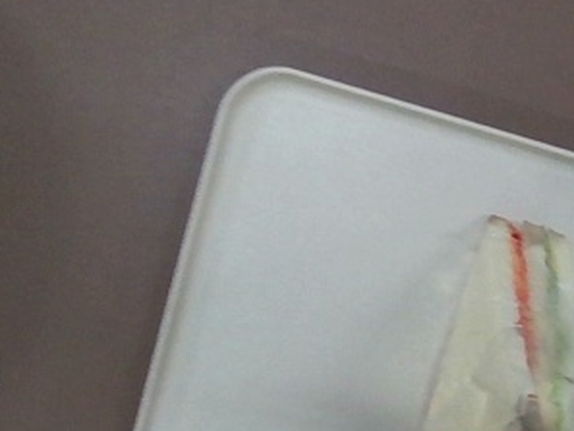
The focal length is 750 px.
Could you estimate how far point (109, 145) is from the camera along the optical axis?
1.475 feet

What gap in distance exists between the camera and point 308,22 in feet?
1.441

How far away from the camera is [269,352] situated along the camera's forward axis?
43.0 cm

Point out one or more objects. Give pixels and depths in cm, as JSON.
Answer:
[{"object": "tray", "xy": [288, 314], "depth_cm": 43.0}, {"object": "sandwich", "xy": [507, 350], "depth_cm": 39.7}]

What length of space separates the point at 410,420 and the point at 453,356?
4.5 cm

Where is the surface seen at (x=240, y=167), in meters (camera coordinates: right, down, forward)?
(-0.025, -0.026, 0.438)

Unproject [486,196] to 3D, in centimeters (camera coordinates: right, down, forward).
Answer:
(11.3, -1.1, 41.9)

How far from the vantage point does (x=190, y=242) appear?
44.0cm

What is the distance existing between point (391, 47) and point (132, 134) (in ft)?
0.504

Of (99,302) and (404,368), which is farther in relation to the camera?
(99,302)

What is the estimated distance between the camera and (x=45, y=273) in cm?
45.0

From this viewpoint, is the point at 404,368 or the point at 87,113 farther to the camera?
the point at 87,113

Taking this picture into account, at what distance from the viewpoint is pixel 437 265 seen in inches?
16.54

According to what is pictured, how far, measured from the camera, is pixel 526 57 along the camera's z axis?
0.422 metres

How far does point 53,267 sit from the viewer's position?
0.450 metres

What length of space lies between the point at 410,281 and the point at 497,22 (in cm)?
15.4

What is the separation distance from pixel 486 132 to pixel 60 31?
0.799 ft
